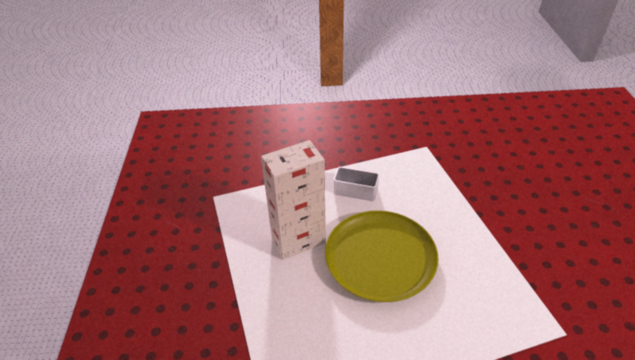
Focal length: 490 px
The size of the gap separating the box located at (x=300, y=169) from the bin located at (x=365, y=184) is 7.8 cm.
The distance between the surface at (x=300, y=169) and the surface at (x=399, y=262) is 23.0 cm.
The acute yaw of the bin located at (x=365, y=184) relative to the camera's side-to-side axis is 15°.
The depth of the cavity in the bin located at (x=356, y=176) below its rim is 3.3 cm.
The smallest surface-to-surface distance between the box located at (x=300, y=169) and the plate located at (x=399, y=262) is 0.4 cm.
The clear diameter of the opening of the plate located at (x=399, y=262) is 17.2 cm.
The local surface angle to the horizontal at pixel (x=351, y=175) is 90°.
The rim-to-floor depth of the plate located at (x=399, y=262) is 1.4 cm.
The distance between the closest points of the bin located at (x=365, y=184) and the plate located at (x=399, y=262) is 3.9 cm.
